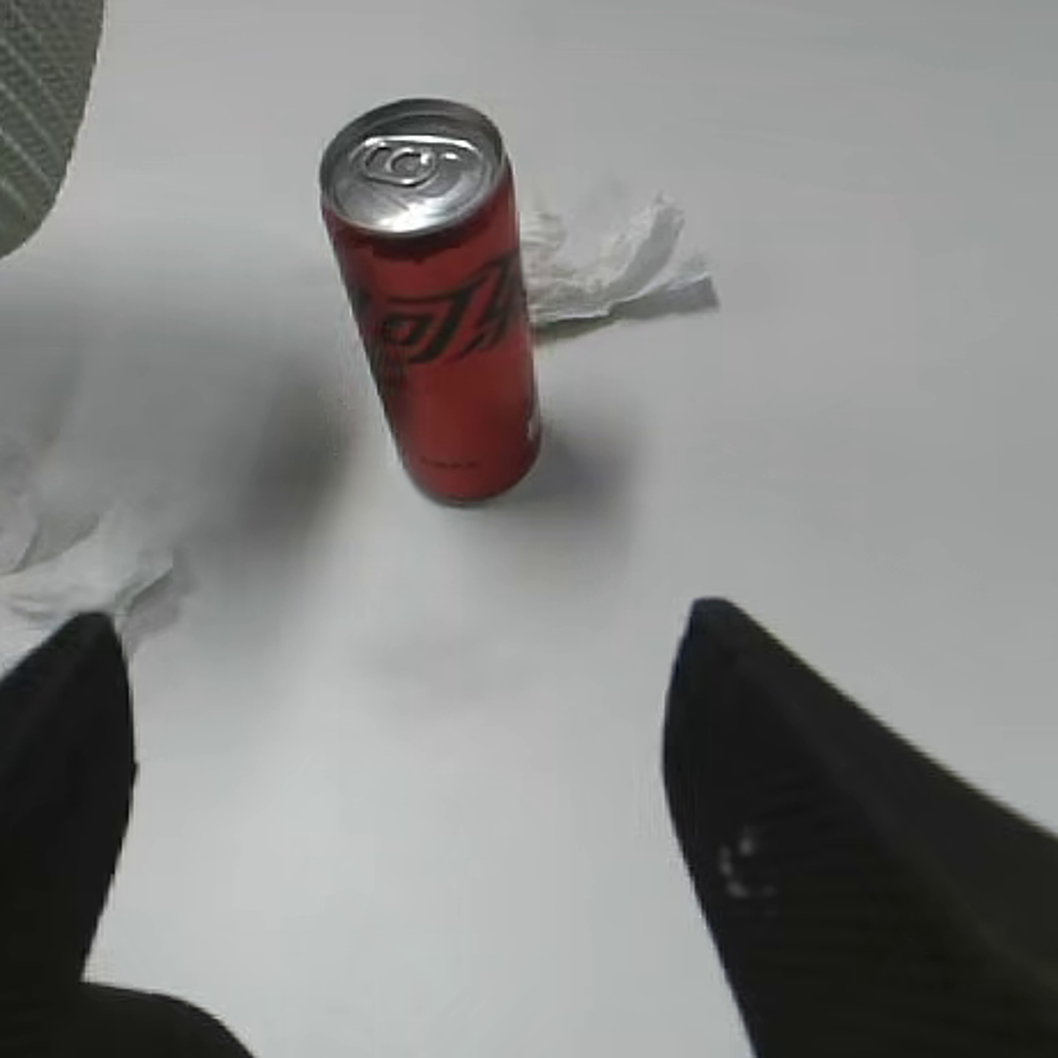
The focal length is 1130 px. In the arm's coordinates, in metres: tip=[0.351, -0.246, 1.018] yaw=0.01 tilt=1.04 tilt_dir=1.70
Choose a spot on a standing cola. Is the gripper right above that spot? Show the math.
Standing cola: at (433, 300)
Spot straight below the gripper: (571, 1028)
Gap right in the image ≈ -0.012 m
Gap up in the image ≈ 0.171 m
Image right, in the arm's axes = (cos(yaw), sin(yaw)) = (cos(0.01), sin(0.01)) = (1.000, 0.010)
Image up, in the arm's axes = (-sin(yaw), cos(yaw)) = (-0.010, 1.000)
Move = gap right × image right + gap up × image up = -0.012 × (1.000, 0.010) + 0.171 × (-0.010, 1.000) = (-0.014, 0.171) m
New position = tip + move = (0.351, -0.246) + (-0.014, 0.171) = (0.337, -0.075) m
Length of the move = √((-0.014)² + 0.171²) = 0.172 m
Lined up (within 0.02 m)? 0.172 ≥ 0.02, so no
